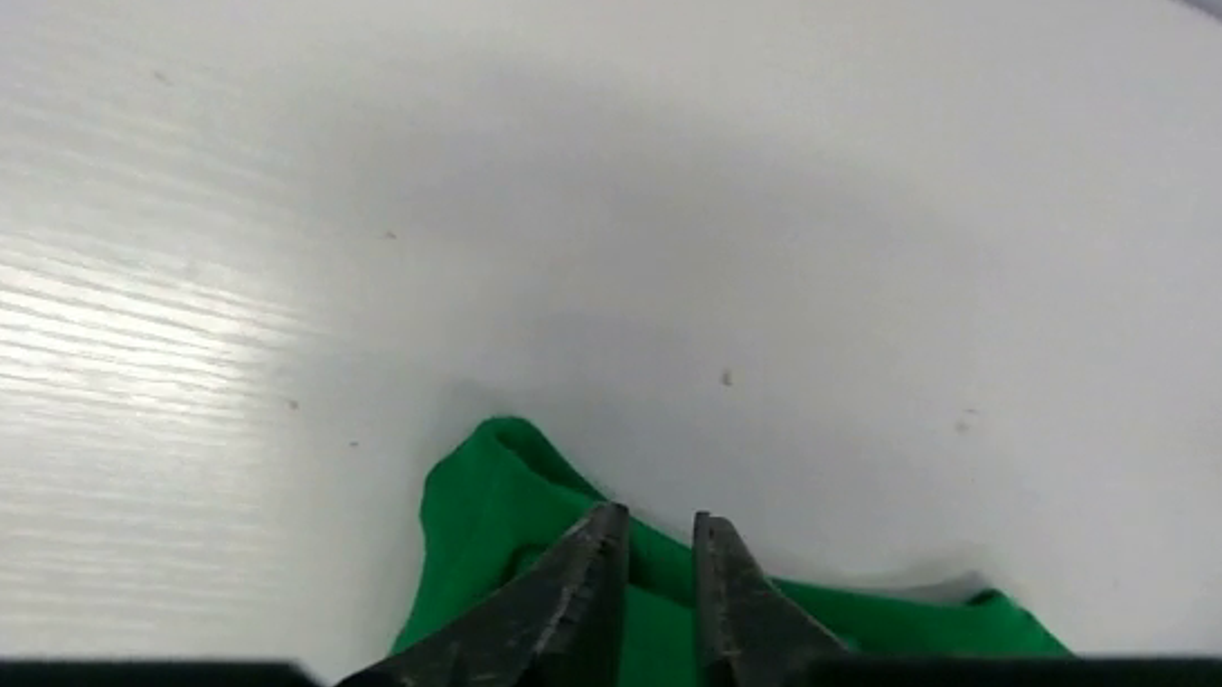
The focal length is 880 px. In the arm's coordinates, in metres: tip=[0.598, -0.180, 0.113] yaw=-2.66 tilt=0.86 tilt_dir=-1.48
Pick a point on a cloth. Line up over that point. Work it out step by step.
Cloth: pixel (504, 495)
Spot straight below the gripper: (541, 461)
Error right in the image ≈ -0.011 m
Error up in the image ≈ -0.007 m
Image right, in the arm's axes = (cos(yaw), sin(yaw)) = (cos(-2.66), sin(-2.66)) = (-0.886, -0.463)
Image up, in the arm's axes = (-sin(yaw), cos(yaw)) = (0.463, -0.886)
Move = error right * image right + error up * image up = -0.011 * (-0.886, -0.463) + (-0.007) * (0.463, -0.886) = (0.007, 0.011) m
Target = tip + move = (0.598, -0.180) + (0.007, 0.011) = (0.605, -0.169) m
Length of the move = sqrt(0.007^2 + 0.011^2) = 0.013 m
Lined up already (within 0.02 m)? 0.013 < 0.02, so yes
